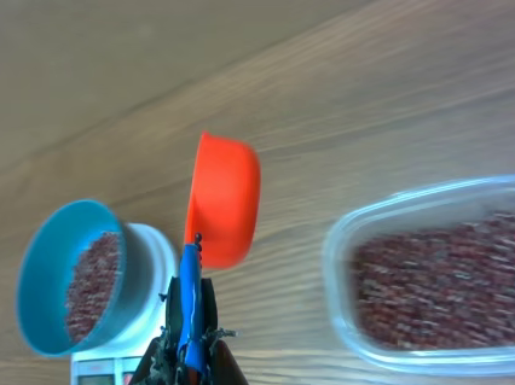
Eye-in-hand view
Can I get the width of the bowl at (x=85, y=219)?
16.8 centimetres
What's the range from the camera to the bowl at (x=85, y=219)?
46.8 centimetres
